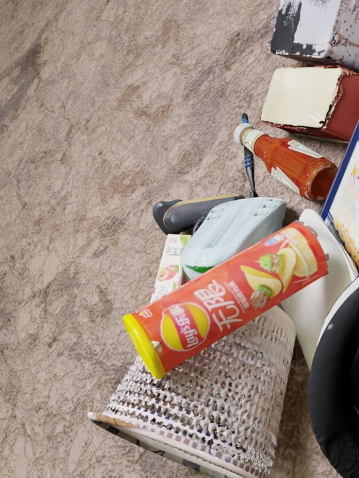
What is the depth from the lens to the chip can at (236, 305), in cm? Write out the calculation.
Edge pixels: (136, 350), (320, 247)
Physical span parallel to the image plane ≈ 21.9 cm
Span in pixels = √((320 - 136)² + (350 - 247)²) = 211 px
Focal length ≈ 610 px
Distance from the camera = focal length × physical span / span in pixels = 610 × 21.9 / 211 = 63.3 cm
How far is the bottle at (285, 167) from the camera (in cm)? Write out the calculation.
Edge pixels: (235, 129), (330, 187)
Physical span parallel to the image plane ≈ 15.7 cm
Span in pixels = √((330 - 235)² + (187 - 129)²) = 111 px
Distance from the camera = focal length × physical span / span in pixels = 610 × 15.7 / 111 = 86.3 cm
